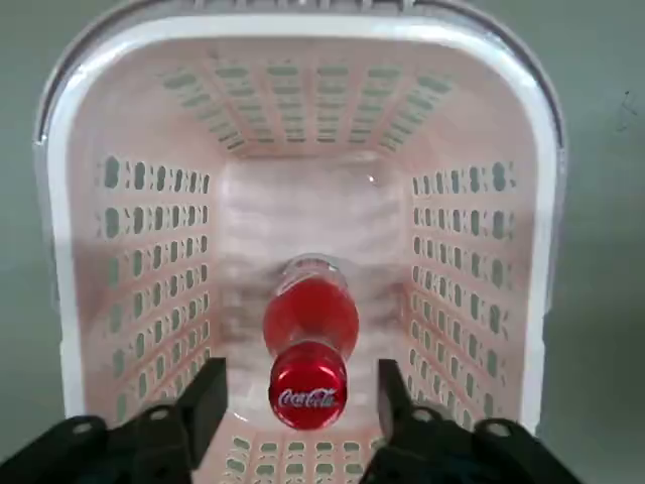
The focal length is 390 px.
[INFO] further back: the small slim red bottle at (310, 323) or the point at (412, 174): the point at (412, 174)
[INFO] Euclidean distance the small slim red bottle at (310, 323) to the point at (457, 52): 118 millimeters
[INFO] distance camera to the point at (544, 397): 329 millimeters
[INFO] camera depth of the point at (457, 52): 140 millimeters
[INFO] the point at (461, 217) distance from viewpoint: 220 millimeters
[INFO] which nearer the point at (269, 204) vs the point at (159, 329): the point at (159, 329)
